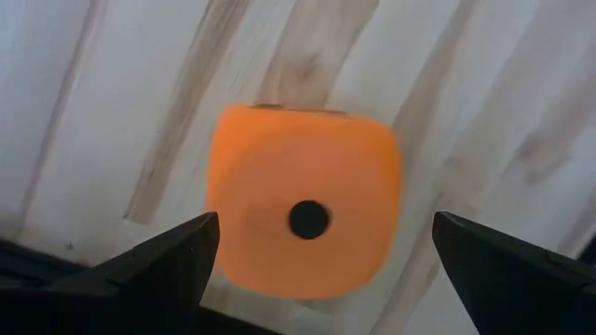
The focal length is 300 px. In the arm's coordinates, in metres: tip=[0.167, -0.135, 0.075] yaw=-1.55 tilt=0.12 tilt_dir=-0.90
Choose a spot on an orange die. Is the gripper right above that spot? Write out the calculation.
Orange die: pixel (303, 194)
Spot straight below the gripper: (323, 211)
Offset right in the picture ≈ -0.008 m
Offset up in the picture ≈ 0.007 m
Picture right, in the arm's axes = (cos(yaw), sin(yaw)) = (cos(-1.55), sin(-1.55)) = (0.021, -1.000)
Picture up, in the arm's axes = (-sin(yaw), cos(yaw)) = (1.000, 0.021)
Move = offset right × picture right + offset up × picture up = -0.008 × (0.021, -1.000) + 0.007 × (1.000, 0.021) = (0.007, 0.008) m
Goal = tip + move = (0.167, -0.135) + (0.007, 0.008) = (0.174, -0.127) m
Length of the move = √(0.007² + 0.008²) = 0.011 m
Lined up (within 0.02 m)? 0.011 < 0.02, so yes
